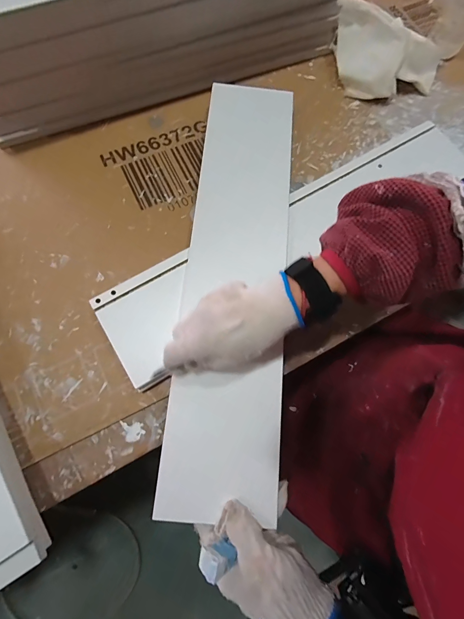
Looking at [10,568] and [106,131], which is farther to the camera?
[106,131]

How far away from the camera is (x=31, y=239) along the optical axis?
1.308 ft

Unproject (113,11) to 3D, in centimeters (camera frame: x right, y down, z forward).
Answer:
(-13.9, -35.0, 35.4)

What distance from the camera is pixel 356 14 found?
0.500m

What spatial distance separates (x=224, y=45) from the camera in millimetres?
452

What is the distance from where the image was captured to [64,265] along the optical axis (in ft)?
1.284

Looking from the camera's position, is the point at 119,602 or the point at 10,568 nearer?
the point at 10,568

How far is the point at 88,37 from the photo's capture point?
36.5cm

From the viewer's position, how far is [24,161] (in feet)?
1.398

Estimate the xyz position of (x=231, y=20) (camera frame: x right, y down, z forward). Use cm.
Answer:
(0.0, -41.0, 42.8)

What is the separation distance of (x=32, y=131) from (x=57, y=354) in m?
0.322

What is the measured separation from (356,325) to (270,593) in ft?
0.950

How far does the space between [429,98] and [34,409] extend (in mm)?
744

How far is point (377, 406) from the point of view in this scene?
1.084 ft

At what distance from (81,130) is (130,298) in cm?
28.5

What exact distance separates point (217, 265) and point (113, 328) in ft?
0.477

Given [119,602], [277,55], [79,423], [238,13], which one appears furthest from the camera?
[119,602]

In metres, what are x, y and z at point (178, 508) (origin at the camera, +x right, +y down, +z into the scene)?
(-0.053, 0.195, 0.295)

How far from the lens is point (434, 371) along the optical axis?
0.334 metres

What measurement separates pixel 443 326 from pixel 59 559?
1.225m

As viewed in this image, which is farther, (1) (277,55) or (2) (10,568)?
(1) (277,55)

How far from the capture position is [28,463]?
1.084ft

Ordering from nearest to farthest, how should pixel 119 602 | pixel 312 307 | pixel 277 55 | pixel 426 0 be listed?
pixel 312 307 < pixel 277 55 < pixel 426 0 < pixel 119 602
